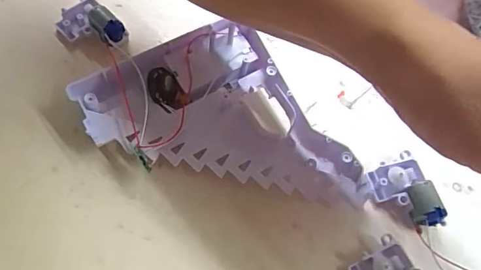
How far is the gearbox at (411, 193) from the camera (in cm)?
26.3
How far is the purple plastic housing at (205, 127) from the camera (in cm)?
27.6
